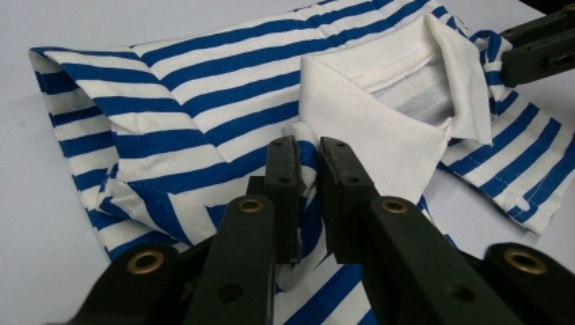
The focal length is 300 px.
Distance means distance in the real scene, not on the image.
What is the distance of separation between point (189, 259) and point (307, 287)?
0.065 meters

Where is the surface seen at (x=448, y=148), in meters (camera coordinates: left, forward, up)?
(-0.099, 0.180, 0.009)

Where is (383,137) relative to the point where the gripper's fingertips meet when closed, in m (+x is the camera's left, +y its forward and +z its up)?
(-0.031, 0.015, 0.013)

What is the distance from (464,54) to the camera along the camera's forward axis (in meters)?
0.173

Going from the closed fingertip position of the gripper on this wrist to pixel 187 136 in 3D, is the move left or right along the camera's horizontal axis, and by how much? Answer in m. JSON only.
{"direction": "left", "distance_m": 0.052}

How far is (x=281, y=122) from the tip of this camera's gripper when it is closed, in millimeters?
52

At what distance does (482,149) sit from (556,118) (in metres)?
0.108

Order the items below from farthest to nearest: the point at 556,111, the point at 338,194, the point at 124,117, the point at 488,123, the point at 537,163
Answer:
the point at 556,111
the point at 537,163
the point at 488,123
the point at 124,117
the point at 338,194

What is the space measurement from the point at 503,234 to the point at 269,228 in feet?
0.508

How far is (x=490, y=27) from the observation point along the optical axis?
0.321 metres

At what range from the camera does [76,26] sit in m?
0.175

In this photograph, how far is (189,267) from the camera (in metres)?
0.065

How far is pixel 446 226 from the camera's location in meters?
0.152

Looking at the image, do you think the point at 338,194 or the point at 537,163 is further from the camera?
the point at 537,163

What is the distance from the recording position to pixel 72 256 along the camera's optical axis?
10.7 centimetres

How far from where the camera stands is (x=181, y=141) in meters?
0.125

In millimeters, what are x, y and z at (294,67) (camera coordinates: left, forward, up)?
(-5, 181, 59)

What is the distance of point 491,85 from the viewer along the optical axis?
0.601 ft

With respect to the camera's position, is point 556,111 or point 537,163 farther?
point 556,111

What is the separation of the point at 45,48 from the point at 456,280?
0.520ft

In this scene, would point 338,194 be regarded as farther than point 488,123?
No

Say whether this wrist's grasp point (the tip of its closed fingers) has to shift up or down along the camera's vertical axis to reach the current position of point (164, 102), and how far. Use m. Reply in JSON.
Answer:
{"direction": "up", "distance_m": 0.029}

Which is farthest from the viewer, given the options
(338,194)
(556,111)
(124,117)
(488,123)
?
(556,111)

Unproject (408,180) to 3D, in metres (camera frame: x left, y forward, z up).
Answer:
(-0.054, 0.131, -0.008)

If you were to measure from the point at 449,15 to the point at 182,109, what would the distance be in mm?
223

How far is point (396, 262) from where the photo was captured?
0.190 ft
